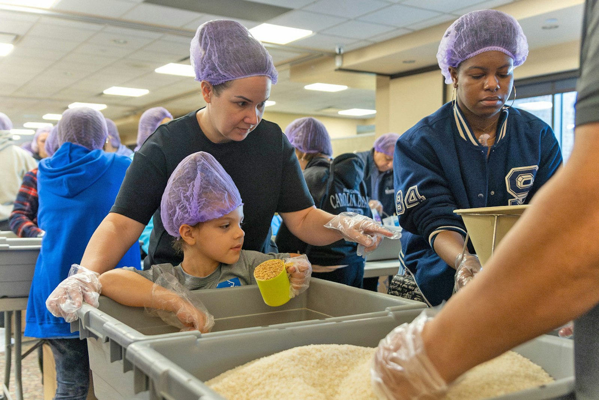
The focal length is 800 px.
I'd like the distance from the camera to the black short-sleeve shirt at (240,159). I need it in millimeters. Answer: 1908 mm.
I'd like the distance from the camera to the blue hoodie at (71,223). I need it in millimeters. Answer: 2419 mm.
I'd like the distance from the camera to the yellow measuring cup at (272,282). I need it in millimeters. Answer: 1687 mm.
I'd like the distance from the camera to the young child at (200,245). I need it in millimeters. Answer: 1816 mm.
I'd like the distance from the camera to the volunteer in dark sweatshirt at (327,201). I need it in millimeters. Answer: 2849 mm.
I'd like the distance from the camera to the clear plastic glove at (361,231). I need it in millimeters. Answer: 1845 mm.
